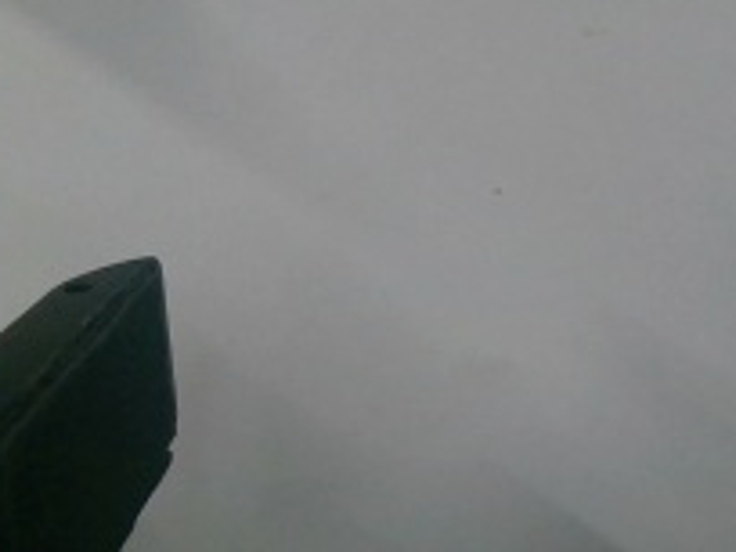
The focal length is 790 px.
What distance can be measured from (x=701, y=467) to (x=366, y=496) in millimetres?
56

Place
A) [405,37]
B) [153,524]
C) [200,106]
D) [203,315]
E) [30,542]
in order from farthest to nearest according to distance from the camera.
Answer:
[405,37] > [200,106] > [203,315] > [153,524] > [30,542]

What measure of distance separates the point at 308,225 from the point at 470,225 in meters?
0.032

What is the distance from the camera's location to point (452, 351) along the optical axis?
0.443 feet

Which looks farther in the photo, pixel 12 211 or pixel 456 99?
pixel 456 99

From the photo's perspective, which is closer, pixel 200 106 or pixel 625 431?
pixel 625 431

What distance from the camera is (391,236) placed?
148mm

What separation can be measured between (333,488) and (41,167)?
0.262ft

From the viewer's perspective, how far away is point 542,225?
15.5 cm

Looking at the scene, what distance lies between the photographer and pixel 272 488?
117 mm

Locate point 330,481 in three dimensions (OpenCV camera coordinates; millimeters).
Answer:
(-5, 30, 119)

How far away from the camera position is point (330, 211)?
0.150m

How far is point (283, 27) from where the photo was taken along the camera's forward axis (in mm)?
181

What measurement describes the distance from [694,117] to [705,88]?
0.014 metres

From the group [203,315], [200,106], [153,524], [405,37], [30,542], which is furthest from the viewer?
[405,37]

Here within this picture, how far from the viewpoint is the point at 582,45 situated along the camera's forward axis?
0.636 feet

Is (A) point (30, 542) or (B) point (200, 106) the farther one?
(B) point (200, 106)

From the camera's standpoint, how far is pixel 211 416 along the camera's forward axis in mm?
122

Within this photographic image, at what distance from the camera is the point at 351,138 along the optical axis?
16.2cm

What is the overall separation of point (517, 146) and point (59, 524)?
0.125 metres

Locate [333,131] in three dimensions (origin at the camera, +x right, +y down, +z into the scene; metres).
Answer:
(-0.007, -0.030, 0.163)

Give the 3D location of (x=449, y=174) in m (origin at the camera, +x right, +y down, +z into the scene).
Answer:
(0.017, -0.021, 0.160)
